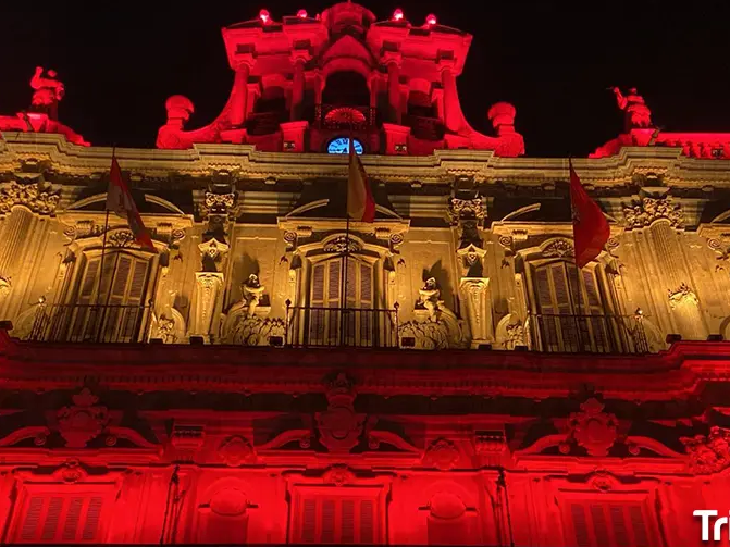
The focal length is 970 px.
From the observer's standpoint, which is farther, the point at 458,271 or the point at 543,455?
the point at 458,271

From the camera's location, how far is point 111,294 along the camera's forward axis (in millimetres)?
16980

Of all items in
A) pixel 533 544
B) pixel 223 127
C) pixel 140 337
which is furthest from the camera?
pixel 223 127

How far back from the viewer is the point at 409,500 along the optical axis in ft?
46.4

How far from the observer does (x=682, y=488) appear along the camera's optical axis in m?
14.3

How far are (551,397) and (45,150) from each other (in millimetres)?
10633

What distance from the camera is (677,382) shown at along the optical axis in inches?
592

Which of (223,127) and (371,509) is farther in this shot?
(223,127)

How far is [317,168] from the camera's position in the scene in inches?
751

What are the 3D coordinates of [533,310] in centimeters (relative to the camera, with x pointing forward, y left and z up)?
(1706, -297, -65)

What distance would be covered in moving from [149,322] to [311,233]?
356cm

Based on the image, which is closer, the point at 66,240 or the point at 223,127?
the point at 66,240

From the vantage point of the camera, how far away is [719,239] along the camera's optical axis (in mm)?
18214

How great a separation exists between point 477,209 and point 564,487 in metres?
5.98

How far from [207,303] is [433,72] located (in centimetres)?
934

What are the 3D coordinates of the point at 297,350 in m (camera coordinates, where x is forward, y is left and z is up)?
(14.83, 1.04, -1.19)

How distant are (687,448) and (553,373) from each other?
2.23 meters

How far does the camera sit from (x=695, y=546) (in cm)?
1353

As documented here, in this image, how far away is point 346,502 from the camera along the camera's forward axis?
46.3ft

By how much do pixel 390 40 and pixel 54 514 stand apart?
44.3 feet

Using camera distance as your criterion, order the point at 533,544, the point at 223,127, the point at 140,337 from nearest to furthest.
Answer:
the point at 533,544
the point at 140,337
the point at 223,127

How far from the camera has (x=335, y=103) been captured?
2163 cm

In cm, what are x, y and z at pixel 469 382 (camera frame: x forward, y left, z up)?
(1494, -161, -168)
